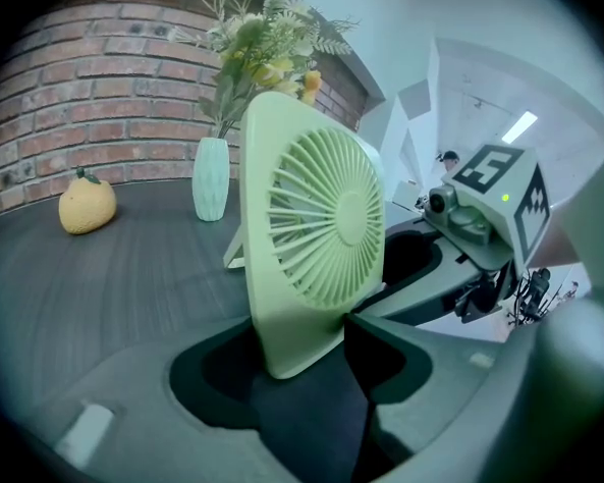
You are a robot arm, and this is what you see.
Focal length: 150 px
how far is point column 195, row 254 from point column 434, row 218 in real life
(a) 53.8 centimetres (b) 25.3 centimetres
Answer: b
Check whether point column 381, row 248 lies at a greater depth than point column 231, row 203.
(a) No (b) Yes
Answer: a
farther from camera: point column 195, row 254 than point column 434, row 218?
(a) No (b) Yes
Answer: b
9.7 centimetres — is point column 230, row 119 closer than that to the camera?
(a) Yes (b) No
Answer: b
